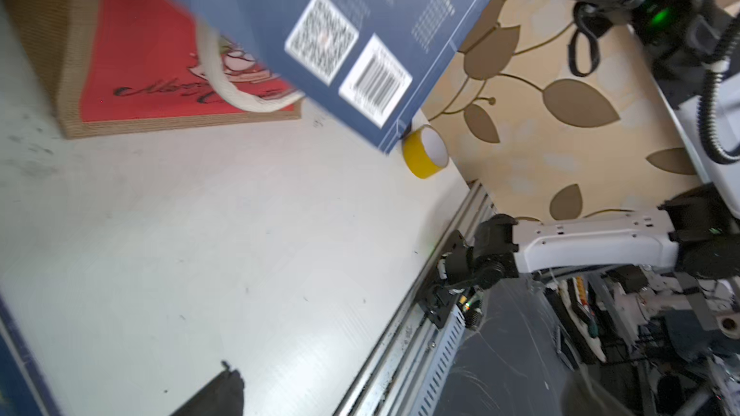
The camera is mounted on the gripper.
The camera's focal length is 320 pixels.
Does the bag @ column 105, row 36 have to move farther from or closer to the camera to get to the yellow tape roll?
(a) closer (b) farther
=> b
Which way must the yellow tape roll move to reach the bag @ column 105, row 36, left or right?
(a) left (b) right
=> a
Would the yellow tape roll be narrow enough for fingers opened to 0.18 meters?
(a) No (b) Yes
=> b
